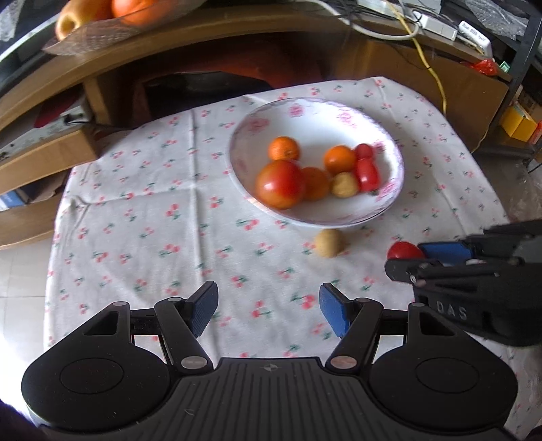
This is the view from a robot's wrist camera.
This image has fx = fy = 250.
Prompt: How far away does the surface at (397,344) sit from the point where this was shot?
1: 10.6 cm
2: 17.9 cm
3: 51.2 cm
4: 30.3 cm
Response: 2: 17.9 cm

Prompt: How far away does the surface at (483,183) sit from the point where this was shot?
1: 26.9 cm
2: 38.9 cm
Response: 1: 26.9 cm

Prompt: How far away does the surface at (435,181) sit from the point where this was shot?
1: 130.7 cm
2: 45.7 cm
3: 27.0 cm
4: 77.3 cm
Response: 3: 27.0 cm

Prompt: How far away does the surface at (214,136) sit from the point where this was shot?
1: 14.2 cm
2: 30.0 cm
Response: 2: 30.0 cm

